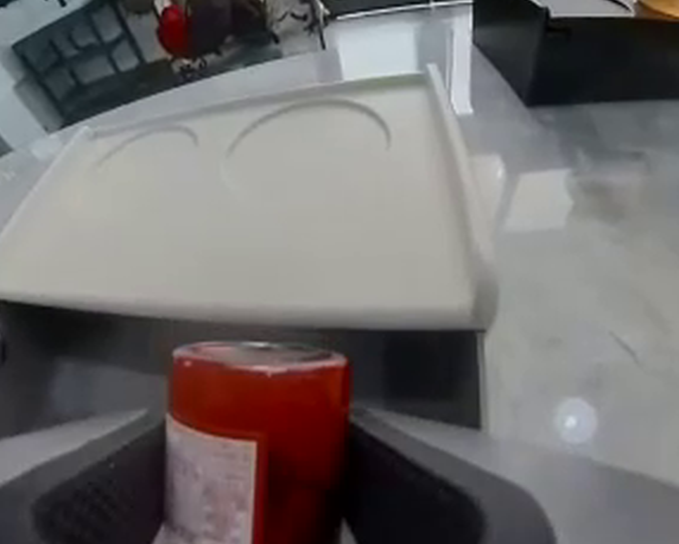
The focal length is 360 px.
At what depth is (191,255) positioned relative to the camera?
13.5 centimetres

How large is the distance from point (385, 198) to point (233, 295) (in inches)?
2.67

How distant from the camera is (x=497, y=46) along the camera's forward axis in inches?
11.31

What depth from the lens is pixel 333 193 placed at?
0.469 feet

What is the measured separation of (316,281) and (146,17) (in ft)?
8.261

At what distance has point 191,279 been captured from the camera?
5.07 inches

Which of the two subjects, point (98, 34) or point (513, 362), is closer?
point (513, 362)

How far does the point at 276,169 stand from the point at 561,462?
17.6 centimetres

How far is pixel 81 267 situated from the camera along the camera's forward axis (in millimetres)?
139

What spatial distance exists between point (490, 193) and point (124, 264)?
212mm

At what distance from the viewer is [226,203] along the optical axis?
0.149m

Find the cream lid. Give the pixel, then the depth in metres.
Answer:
[250, 198], 0.149 metres

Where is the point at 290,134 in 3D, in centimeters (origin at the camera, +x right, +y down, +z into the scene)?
(-2.3, -6.9, 17.0)

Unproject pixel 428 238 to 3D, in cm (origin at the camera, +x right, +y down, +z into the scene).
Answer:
(3.0, -1.1, 12.4)

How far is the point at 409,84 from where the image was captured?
0.575ft

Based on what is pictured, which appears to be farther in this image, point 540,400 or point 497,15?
point 497,15

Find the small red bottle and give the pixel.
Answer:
(255,507)

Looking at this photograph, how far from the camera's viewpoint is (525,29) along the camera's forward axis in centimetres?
23.3
